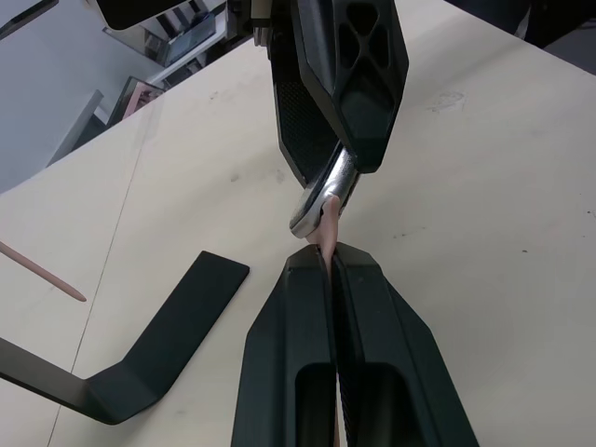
Q: I need the actual distance from pixel <474, 32> to pixel <133, 128>, not the on-screen one. [centimetres] Tell me briefly.
A: 55.1 centimeters or so.
Q: Please report the distance between the lens and pixel <133, 128>. [centimetres] Tell me briefly.
A: About 64.0 centimeters from the camera.
Q: Quick one: depth of pixel <371, 295> (centimetres)? Tell me briefly.
A: It's roughly 7.0 centimeters from the lens.
Q: Estimate depth: pixel <290, 127>. [centimetres] Tell me briefly.
A: I'd say 14.1 centimeters.
Q: Estimate the camera's range to pixel <164, 287>. [centimetres] Tell me briefly.
A: It's 29.5 centimeters away.
Q: Give me the range from the camera to pixel <474, 32>. [centimetres] Tell me briefly.
A: Depth: 29.9 centimeters.
